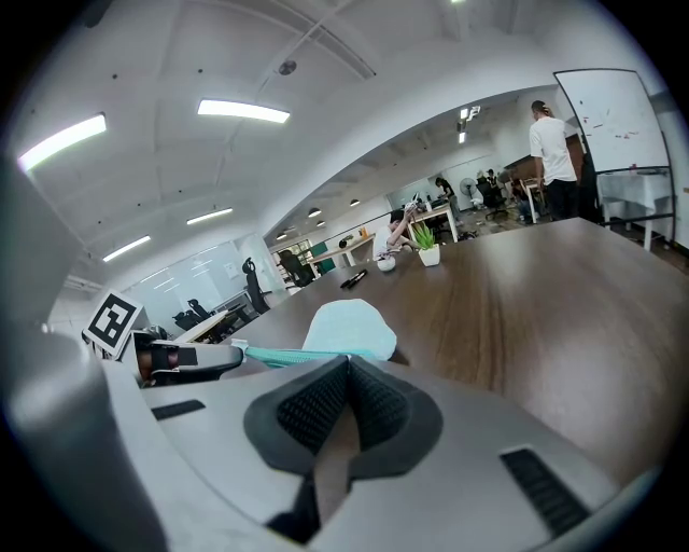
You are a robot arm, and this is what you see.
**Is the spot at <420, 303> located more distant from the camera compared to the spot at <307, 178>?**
no

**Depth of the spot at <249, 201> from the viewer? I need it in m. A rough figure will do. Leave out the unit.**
4.7

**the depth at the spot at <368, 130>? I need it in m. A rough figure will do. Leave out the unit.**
2.2

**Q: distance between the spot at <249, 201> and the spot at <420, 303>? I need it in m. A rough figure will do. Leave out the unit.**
6.2

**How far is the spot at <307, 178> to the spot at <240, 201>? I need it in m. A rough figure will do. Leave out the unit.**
2.9

